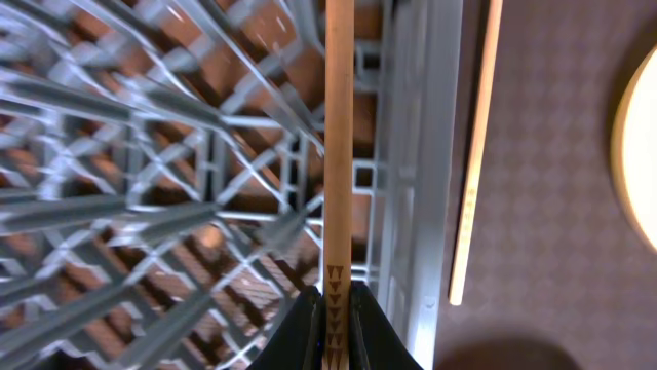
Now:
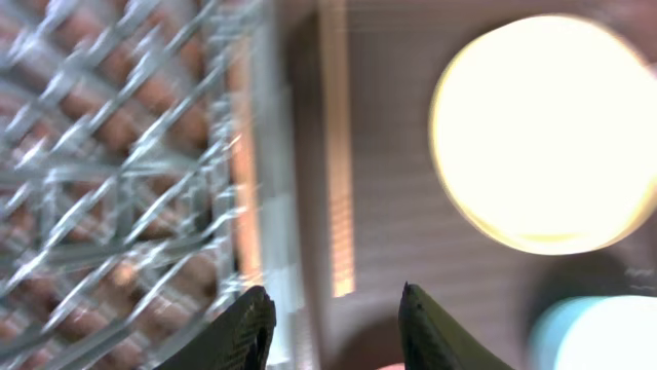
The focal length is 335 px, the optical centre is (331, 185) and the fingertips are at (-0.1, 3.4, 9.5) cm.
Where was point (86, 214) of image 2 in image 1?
[179, 160]
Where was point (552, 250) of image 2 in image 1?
out of view
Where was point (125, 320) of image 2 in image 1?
[211, 289]
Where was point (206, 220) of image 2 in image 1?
[315, 188]
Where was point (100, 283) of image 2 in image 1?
[186, 245]
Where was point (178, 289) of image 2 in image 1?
[270, 263]
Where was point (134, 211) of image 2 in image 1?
[231, 166]
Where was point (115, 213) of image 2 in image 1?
[209, 165]
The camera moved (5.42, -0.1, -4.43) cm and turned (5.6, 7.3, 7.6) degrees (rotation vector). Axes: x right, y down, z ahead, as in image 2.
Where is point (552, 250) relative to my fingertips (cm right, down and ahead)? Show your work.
Match in image 1: out of view, so can't triangulate
Depth by eye ~ 25.9 cm
Right of the camera ~ 17.4 cm
Down from the camera ~ 5.1 cm
Offset = (right, down, depth) - fingertips = (17.4, 5.1, 25.9) - (-0.1, 3.4, 9.5) = (17.5, 1.7, 16.4) cm
Between the fingers? no
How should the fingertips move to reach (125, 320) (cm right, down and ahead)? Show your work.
Match in image 1: (211, 289)
Lens distortion: small
Without the rotation = (211, 289) rotated by (-5.6, -7.3, -7.6) degrees = (173, 353)
Parallax in x = 173 - 125 = 48 px
Pixels from centre = 173 - 331 = -158 px
Depth = (focal length * move right - pixels from centre * move ahead) / parallax = (335 * 5.42 - (-158) * (-4.43)) / 48 = (1815.7 - 699.94) / 48 = 1115.76 / 48 = 23.2 cm
Right of the camera ~ -14.4 cm
Down from the camera ~ 9.5 cm
Offset = (right, down, depth) - fingertips = (-14.4, 9.5, 23.2) - (-0.1, 3.4, 9.5) = (-14.3, 6.1, 13.7) cm
Between the fingers? no
